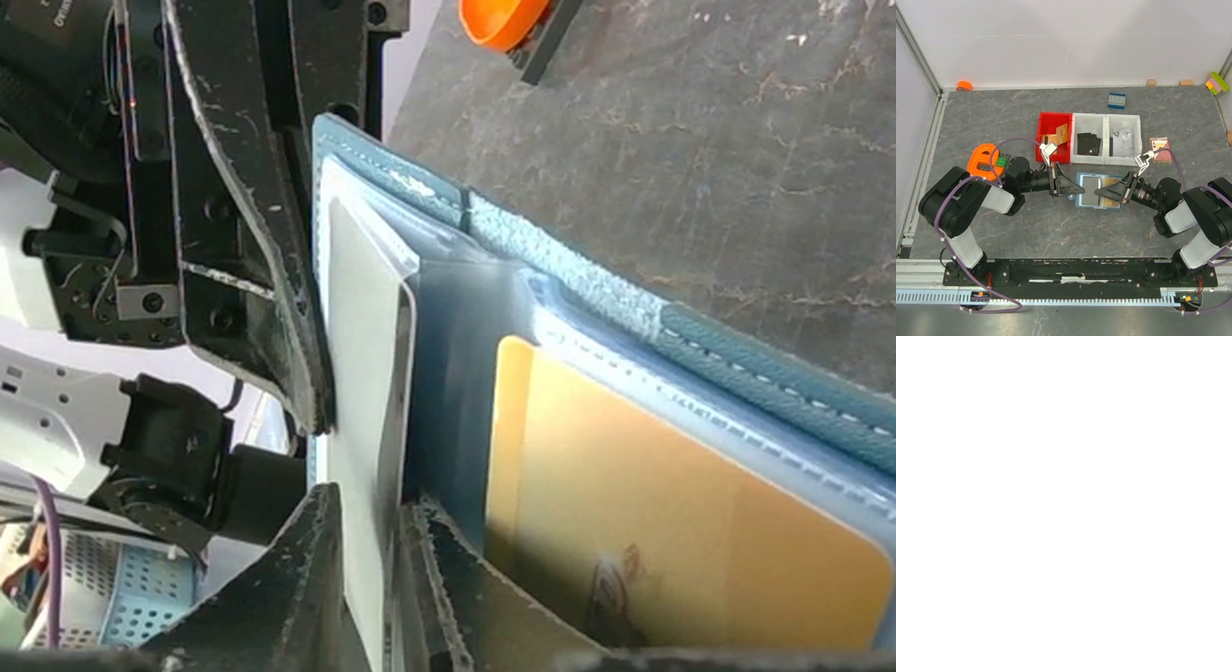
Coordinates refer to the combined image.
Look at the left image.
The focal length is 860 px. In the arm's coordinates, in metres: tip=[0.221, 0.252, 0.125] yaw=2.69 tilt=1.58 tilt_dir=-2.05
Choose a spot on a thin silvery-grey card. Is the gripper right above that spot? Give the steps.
Thin silvery-grey card: pixel (366, 348)
Spot straight below the gripper: (370, 497)
Error right in the image ≈ 0.018 m
Error up in the image ≈ 0.016 m
Image right, in the arm's axes = (cos(yaw), sin(yaw)) = (cos(2.69), sin(2.69)) = (-0.900, 0.436)
Image up, in the arm's axes = (-sin(yaw), cos(yaw)) = (-0.436, -0.900)
Move = error right · image right + error up · image up = 0.018 · (-0.900, 0.436) + 0.016 · (-0.436, -0.900) = (-0.023, -0.007) m
New position = tip + move = (0.221, 0.252) + (-0.023, -0.007) = (0.198, 0.245) m
Length of the move = √((-0.023)² + (-0.007)²) = 0.024 m
Lined up (within 0.02 m)? 0.024 ≥ 0.02, so no
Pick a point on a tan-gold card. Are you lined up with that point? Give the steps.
Tan-gold card: pixel (676, 520)
Spot straight below the gripper: (370, 497)
Error right in the image ≈ 0.057 m
Error up in the image ≈ -0.036 m
Image right, in the arm's axes = (cos(yaw), sin(yaw)) = (cos(2.69), sin(2.69)) = (-0.900, 0.436)
Image up, in the arm's axes = (-sin(yaw), cos(yaw)) = (-0.436, -0.900)
Move = error right · image right + error up · image up = 0.057 · (-0.900, 0.436) + (-0.036) · (-0.436, -0.900) = (-0.036, 0.057) m
New position = tip + move = (0.221, 0.252) + (-0.036, 0.057) = (0.185, 0.309) m
Length of the move = √((-0.036)² + 0.057²) = 0.067 m
Lined up (within 0.02 m)? 0.067 ≥ 0.02, so no
